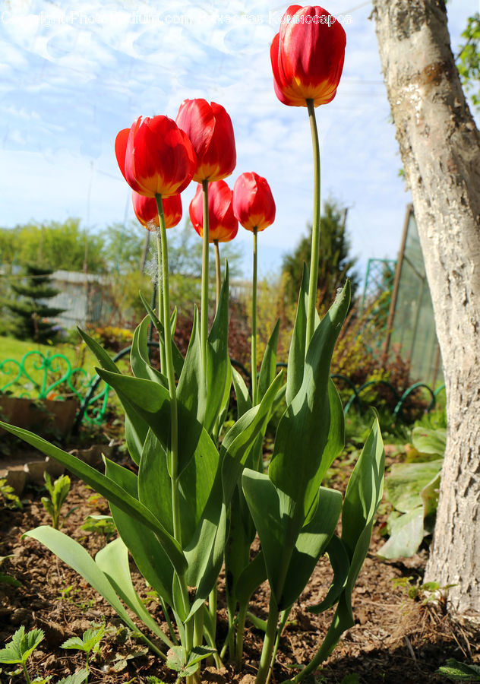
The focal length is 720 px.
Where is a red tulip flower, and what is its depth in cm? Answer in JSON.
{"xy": [307, 56], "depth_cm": 51.0}
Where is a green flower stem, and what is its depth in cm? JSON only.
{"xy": [170, 371], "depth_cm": 52.4}
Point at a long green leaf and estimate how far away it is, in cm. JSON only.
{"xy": [309, 416], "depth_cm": 52.0}
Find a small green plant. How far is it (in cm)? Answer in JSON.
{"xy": [423, 590], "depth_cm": 84.9}
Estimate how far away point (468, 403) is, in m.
0.833
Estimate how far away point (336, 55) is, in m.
0.516
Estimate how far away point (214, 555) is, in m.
0.555
